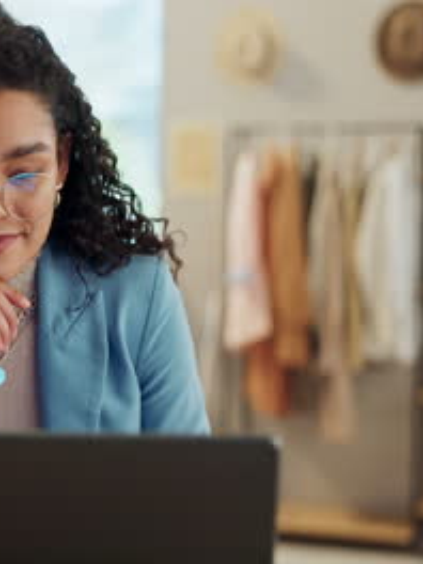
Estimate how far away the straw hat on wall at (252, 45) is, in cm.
458.6
